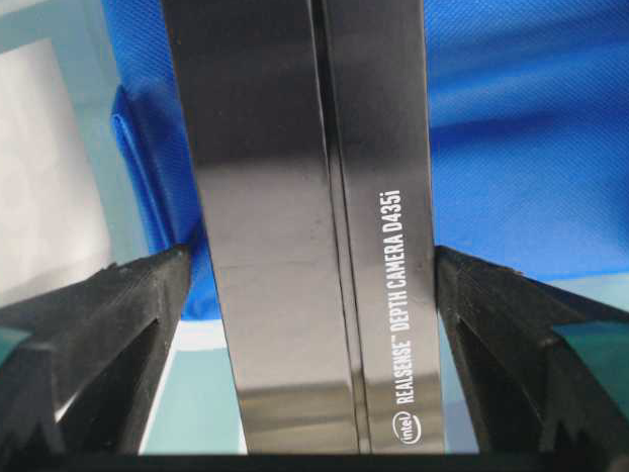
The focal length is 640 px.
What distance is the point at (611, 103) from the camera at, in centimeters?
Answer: 23.6cm
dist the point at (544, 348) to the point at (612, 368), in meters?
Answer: 0.010m
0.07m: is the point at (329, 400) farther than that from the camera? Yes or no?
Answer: yes
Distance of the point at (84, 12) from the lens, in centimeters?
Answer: 19.7cm
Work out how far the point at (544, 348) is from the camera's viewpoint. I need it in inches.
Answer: 3.8in
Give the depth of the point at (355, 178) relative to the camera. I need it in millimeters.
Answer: 145mm
